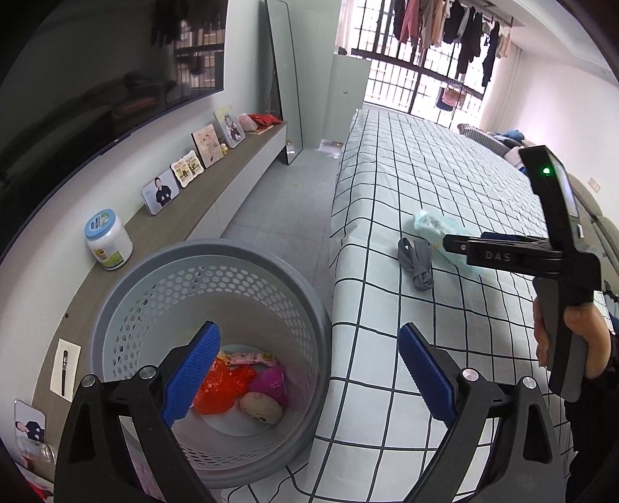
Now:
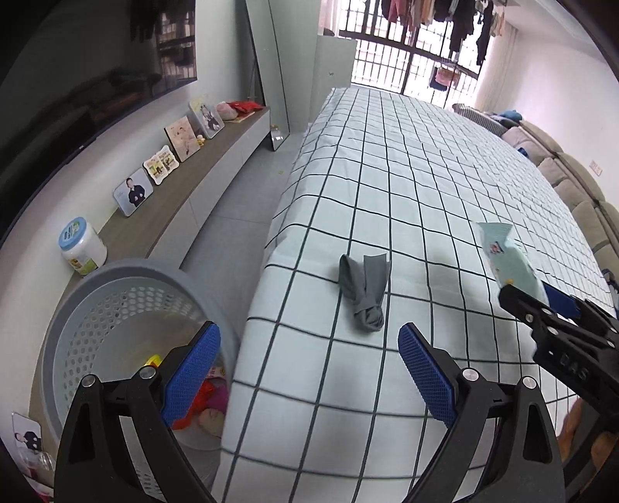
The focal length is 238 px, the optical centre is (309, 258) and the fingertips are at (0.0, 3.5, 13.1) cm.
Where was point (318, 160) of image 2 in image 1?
[364, 173]
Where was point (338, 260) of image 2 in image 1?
[397, 243]
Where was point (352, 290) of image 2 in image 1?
[409, 261]
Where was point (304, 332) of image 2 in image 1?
[382, 290]
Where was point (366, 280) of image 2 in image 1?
[417, 253]
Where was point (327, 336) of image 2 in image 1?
[397, 292]
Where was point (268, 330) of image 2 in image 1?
[358, 288]
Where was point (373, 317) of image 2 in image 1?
[427, 279]
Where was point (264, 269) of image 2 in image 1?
[343, 248]
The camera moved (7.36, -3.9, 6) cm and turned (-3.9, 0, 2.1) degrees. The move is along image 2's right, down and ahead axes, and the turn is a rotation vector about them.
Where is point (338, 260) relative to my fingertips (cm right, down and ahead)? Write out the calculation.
Same point in image 1: (397, 243)
Lens distortion: too large to triangulate
Estimated depth ≈ 19.9 cm
Right of the camera = (x − centre x) × depth / focal length = (338 − 309) × 19.9 / 238 = 2.4 cm
Down from the camera = (y − centre y) × depth / focal length = (260 − 258) × 19.9 / 238 = 0.2 cm
Offset = (right, down, depth) − fingertips = (2.4, 0.2, 19.9) − (0.0, 3.5, 13.1) = (2.4, -3.3, 6.8) cm
Between the fingers? no
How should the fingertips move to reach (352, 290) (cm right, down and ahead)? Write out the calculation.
Same point in image 1: (409, 261)
Lens distortion: too large to triangulate
Estimated depth ≈ 17.3 cm
Right of the camera = (x − centre x) × depth / focal length = (352 − 309) × 17.3 / 238 = 3.1 cm
Down from the camera = (y − centre y) × depth / focal length = (290 − 258) × 17.3 / 238 = 2.3 cm
Offset = (right, down, depth) − fingertips = (3.1, 2.3, 17.3) − (0.0, 3.5, 13.1) = (3.1, -1.2, 4.2) cm
Between the fingers? no
